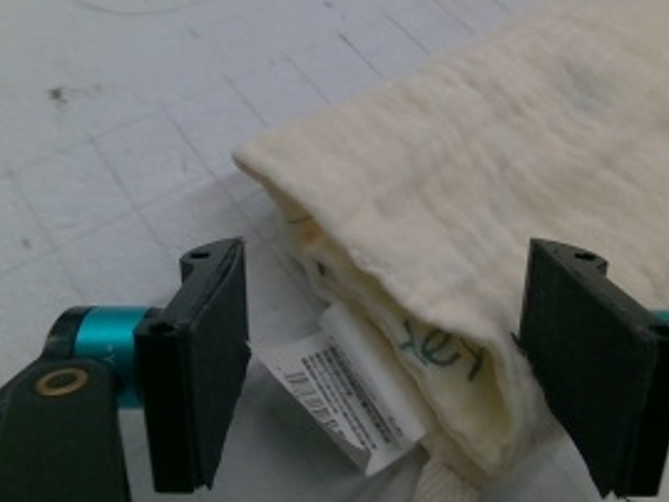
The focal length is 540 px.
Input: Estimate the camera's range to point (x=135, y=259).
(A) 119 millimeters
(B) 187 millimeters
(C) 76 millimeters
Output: A
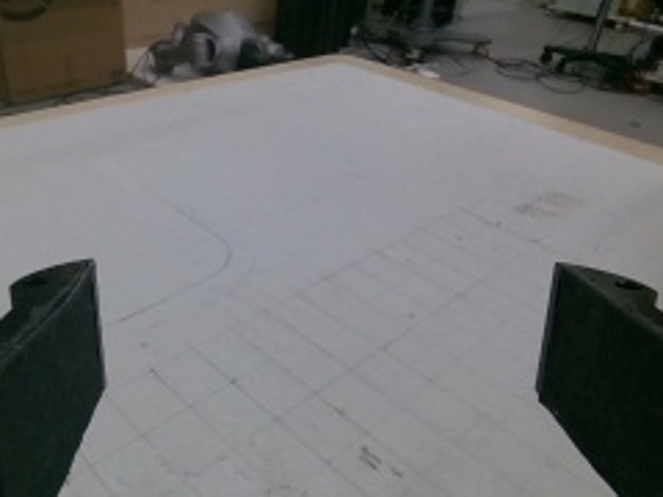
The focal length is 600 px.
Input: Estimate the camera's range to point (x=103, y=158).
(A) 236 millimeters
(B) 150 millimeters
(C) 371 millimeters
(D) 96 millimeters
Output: C
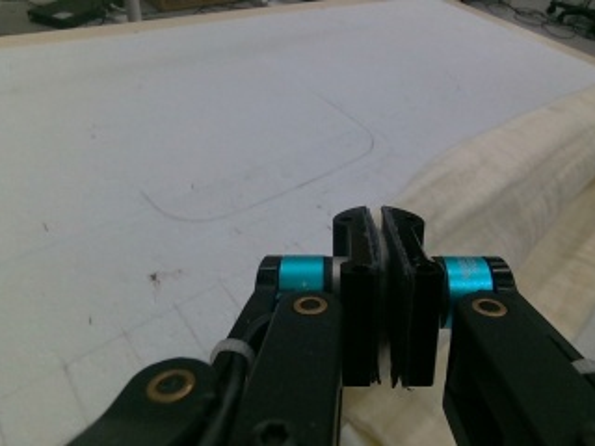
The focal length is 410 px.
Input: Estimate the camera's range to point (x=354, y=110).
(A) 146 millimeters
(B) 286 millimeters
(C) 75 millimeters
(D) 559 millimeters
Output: B
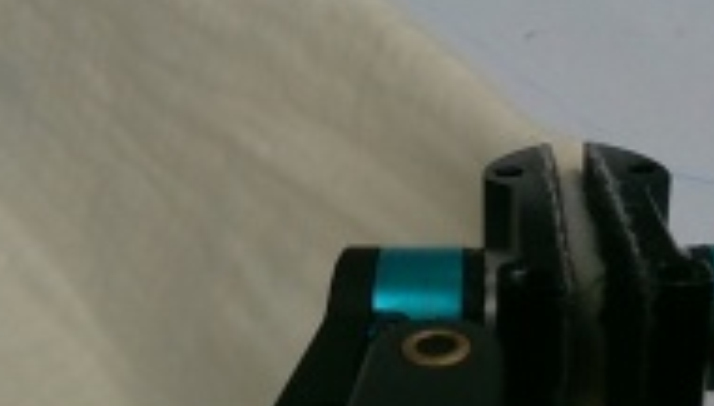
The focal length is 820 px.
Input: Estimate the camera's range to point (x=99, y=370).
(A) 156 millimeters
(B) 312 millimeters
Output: A
